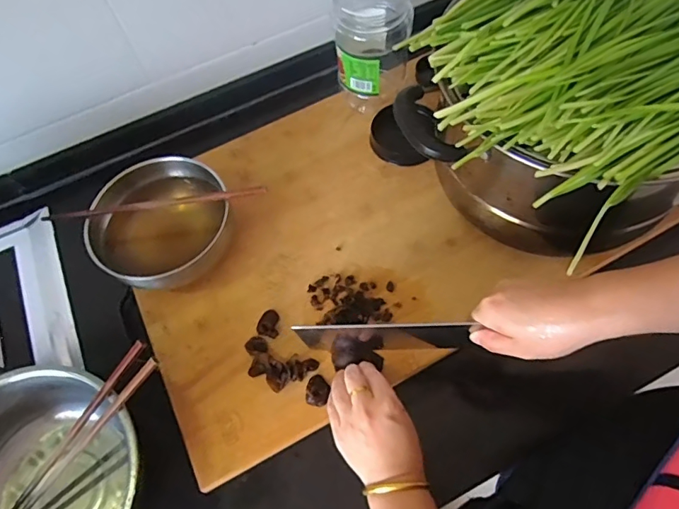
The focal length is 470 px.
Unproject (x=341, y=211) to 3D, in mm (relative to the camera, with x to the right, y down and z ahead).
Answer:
(2, -53, 577)

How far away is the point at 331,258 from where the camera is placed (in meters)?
0.546

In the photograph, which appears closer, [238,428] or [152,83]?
[238,428]

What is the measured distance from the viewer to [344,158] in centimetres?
61.7

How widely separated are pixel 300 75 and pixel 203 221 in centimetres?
28.0

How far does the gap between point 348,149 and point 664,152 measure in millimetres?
358

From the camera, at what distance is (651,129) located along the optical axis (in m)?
0.357

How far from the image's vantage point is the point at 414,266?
1.748 feet

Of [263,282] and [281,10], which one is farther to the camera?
[281,10]

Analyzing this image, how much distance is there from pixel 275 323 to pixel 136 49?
392 millimetres

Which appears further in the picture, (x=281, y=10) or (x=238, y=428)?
(x=281, y=10)

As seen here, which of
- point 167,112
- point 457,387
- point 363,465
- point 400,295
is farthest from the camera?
point 167,112

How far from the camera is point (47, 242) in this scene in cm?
60.7

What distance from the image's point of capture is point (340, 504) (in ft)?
1.452

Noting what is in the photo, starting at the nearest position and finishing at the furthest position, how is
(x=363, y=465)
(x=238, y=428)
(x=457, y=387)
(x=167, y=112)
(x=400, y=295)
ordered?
1. (x=363, y=465)
2. (x=238, y=428)
3. (x=400, y=295)
4. (x=457, y=387)
5. (x=167, y=112)

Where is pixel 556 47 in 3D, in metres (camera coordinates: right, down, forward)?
(0.175, -0.167, 0.380)

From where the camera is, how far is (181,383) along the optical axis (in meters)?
0.491

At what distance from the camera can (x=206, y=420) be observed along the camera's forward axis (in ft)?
1.555

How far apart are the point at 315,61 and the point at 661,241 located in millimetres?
511

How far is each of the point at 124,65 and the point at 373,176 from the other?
1.148 ft

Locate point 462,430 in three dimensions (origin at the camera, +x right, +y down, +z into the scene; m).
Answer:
(0.151, 0.216, 0.576)

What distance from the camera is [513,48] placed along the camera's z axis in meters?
0.394

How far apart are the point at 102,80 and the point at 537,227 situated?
1.829 feet
